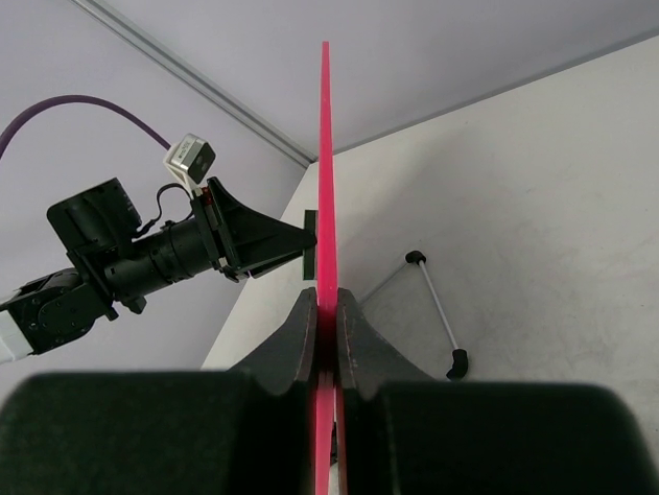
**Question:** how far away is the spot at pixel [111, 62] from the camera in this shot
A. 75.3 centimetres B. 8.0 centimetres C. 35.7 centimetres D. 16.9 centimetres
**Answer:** A

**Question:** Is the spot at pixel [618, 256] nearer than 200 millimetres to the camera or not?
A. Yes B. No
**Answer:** B

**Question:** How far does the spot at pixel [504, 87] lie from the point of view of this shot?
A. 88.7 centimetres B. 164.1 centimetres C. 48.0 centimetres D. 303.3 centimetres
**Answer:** C

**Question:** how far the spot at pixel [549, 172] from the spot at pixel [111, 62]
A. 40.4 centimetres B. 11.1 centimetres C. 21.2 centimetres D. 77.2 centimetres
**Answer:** D

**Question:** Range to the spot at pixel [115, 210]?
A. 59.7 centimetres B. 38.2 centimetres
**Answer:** B

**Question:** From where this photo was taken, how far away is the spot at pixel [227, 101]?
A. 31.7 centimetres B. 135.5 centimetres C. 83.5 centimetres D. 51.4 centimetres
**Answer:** C

